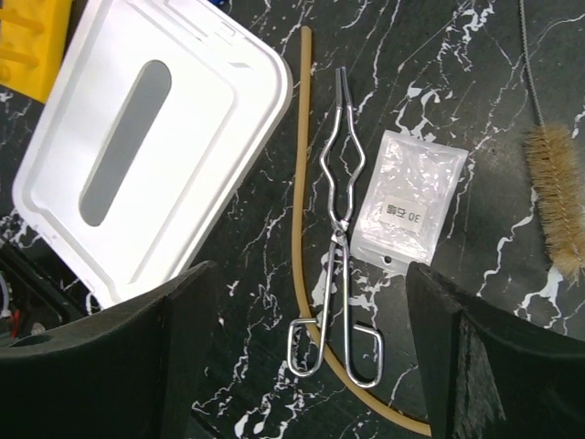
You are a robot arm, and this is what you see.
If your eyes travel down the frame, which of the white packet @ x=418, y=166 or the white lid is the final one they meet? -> the white packet
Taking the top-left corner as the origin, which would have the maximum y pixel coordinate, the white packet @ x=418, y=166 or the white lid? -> the white packet
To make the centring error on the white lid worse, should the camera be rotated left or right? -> right
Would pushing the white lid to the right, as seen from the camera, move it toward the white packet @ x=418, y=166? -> yes
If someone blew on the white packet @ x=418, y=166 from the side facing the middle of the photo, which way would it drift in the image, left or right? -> right
